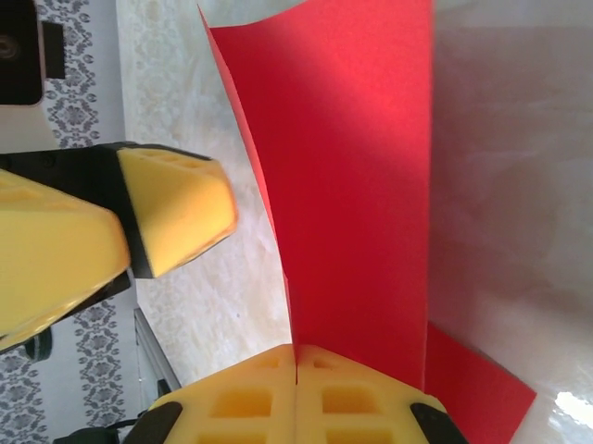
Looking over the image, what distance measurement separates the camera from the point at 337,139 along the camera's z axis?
4.57 inches

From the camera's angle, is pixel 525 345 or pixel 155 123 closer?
pixel 525 345

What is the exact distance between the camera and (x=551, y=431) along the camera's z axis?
0.10 m

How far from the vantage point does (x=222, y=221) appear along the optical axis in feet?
0.40

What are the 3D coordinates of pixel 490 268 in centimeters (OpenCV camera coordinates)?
(5.8, 1.3, 10.9)

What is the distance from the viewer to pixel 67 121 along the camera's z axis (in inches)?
22.59

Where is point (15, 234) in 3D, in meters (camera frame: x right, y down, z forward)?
(-0.056, 0.002, 0.072)

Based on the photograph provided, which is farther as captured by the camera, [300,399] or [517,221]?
[517,221]

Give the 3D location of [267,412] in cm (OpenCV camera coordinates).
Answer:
(-0.6, 3.6, 6.9)

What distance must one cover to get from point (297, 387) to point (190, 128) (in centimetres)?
29.1

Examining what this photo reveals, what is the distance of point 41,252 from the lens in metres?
0.07

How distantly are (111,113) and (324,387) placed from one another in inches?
25.50

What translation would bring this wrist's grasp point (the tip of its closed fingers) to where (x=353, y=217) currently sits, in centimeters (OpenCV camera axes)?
(1.7, -3.8, 1.9)

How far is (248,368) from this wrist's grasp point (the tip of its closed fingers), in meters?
0.02

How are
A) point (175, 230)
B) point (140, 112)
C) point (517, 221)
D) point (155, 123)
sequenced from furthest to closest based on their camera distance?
point (140, 112) > point (155, 123) > point (175, 230) > point (517, 221)

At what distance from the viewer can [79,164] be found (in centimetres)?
13.9

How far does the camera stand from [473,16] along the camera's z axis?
0.11 m

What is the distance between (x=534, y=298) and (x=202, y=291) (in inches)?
11.14

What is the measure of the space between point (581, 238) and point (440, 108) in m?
0.06

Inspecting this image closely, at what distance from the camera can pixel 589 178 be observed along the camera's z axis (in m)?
0.09

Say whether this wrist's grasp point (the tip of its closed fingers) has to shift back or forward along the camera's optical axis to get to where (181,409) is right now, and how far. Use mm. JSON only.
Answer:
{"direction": "back", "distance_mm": 32}

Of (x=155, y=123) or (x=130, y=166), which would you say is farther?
(x=155, y=123)

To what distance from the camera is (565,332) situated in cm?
9.4

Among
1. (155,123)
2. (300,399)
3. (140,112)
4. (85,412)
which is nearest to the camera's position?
(300,399)

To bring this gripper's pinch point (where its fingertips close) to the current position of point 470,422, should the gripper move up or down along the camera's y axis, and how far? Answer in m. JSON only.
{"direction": "down", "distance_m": 0.028}

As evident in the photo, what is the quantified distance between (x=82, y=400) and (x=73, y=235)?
76.5cm

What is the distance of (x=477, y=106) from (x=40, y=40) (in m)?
0.15
